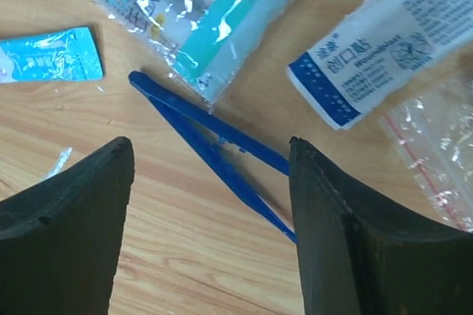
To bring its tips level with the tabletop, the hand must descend 0.029 metres.
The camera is 0.154 metres above the tabletop.
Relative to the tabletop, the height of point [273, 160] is 0.000 metres.
